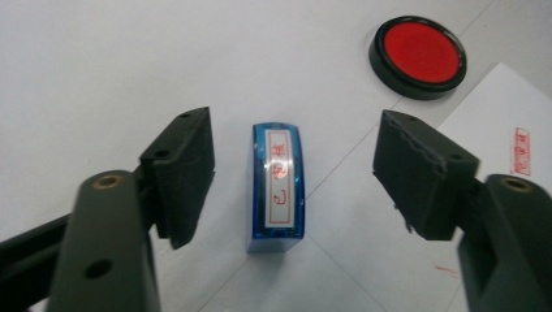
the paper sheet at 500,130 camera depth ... 196 mm
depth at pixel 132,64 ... 184 mm
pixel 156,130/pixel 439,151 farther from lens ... Pixel 156,130
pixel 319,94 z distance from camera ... 191 mm
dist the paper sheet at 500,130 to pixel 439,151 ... 161 mm
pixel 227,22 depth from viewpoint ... 207 mm
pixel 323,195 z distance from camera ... 163 mm
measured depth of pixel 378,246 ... 155 mm
